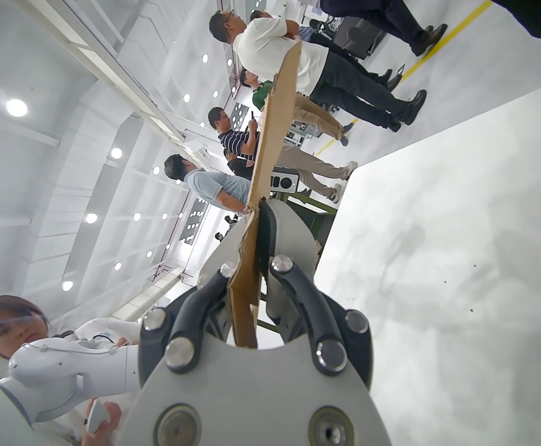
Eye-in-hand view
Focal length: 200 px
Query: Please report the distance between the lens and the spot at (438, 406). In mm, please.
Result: 187 mm
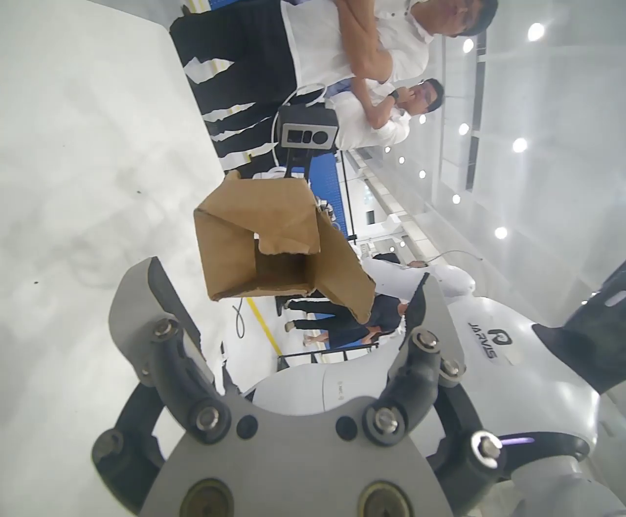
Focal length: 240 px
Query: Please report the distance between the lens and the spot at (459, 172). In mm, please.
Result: 4206 mm
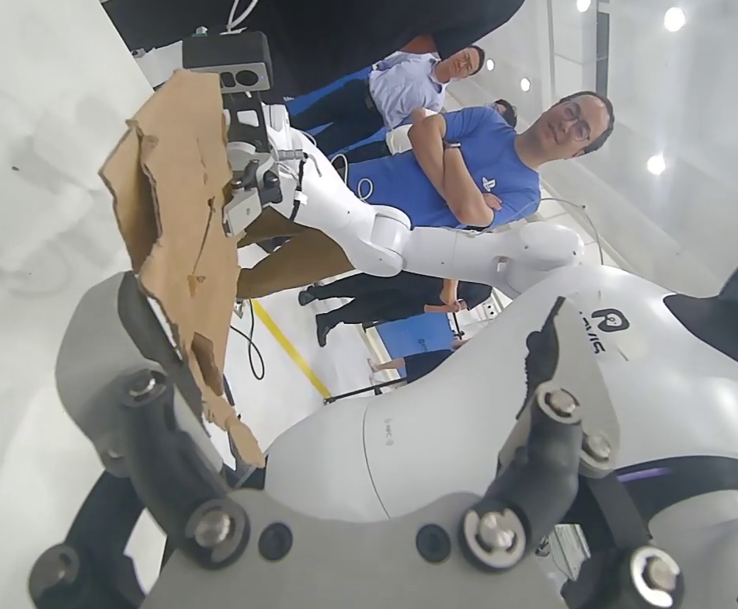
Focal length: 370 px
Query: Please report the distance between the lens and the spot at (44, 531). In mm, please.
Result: 276 mm
